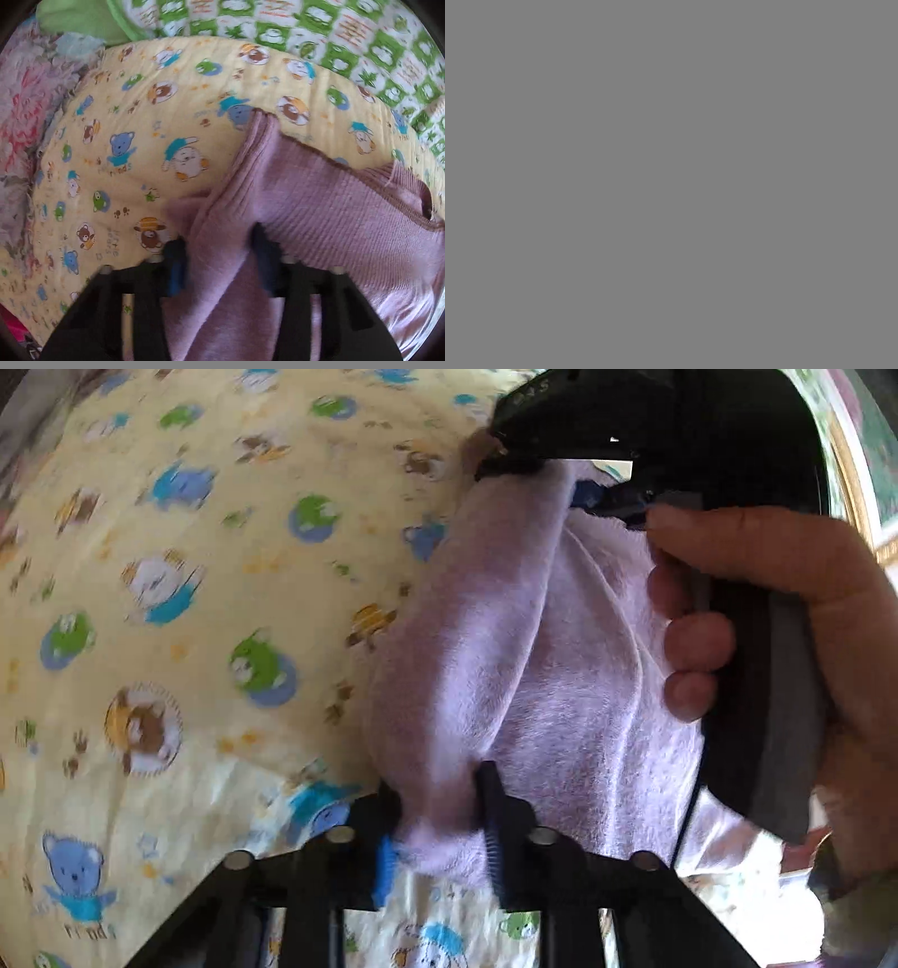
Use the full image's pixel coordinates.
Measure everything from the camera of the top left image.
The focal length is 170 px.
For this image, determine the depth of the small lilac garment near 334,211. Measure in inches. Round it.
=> 4 in.
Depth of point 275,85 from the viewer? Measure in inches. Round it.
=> 6 in.
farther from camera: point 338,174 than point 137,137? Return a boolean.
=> False
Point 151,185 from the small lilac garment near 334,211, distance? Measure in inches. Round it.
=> 6 in.
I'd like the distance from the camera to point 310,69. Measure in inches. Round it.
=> 5 in.
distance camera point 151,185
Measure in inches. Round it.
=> 5 in.
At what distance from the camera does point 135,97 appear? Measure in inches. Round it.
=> 6 in.
